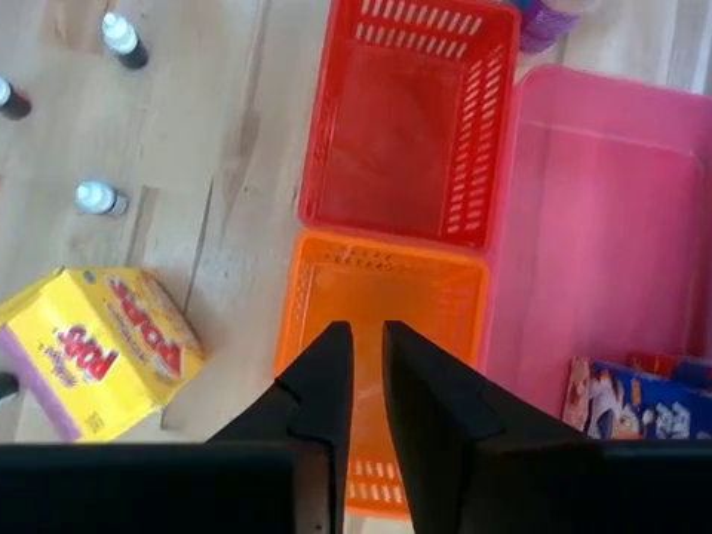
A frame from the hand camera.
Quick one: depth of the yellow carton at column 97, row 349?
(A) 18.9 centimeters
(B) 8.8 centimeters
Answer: A
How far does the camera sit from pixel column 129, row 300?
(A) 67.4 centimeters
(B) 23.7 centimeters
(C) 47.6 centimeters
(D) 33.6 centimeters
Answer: B
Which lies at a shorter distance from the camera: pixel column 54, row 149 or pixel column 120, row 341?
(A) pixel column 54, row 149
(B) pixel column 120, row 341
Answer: B
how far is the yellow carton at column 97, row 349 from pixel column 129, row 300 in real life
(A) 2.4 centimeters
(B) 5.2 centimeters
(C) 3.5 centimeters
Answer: B
